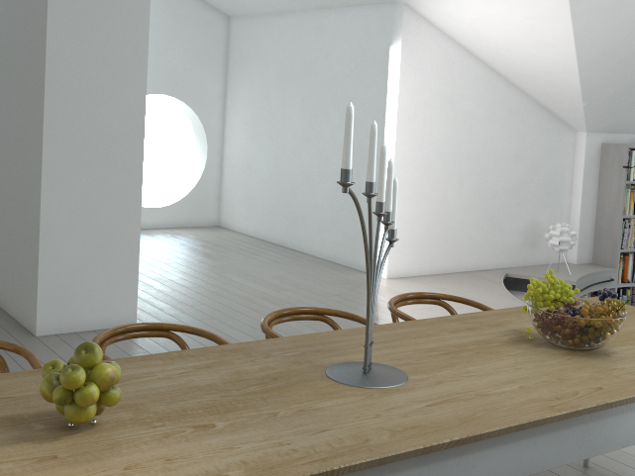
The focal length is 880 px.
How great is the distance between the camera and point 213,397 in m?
2.57

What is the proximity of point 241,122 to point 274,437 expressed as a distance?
8.53m

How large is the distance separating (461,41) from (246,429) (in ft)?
22.0

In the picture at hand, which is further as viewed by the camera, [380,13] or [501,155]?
[501,155]

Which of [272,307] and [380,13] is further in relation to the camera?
[380,13]

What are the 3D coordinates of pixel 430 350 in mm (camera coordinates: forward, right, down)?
(3167, 402, 399)

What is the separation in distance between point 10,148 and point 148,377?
4.10 metres

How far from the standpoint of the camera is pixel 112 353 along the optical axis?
5611 mm

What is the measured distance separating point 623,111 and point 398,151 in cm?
275

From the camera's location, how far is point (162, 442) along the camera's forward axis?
223 cm

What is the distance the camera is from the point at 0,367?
3.23m

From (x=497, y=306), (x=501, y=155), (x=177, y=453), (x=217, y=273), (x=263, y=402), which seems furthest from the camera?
(x=501, y=155)

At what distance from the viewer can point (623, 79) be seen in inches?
332

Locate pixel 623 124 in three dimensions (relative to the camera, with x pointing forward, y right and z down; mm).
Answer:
(9622, 3394, -1261)

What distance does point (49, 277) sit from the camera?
19.3ft

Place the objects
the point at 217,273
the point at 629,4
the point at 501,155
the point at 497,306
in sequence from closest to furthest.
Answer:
the point at 629,4
the point at 497,306
the point at 217,273
the point at 501,155

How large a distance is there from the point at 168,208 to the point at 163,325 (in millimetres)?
7216

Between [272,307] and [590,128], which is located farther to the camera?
[590,128]

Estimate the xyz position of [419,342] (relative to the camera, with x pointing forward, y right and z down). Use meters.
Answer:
(3.26, 0.37, 0.38)

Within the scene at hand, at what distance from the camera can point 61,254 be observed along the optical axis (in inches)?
232

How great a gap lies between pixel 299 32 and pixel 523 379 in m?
7.15

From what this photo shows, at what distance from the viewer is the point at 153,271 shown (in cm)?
814

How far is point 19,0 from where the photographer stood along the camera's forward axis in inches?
238
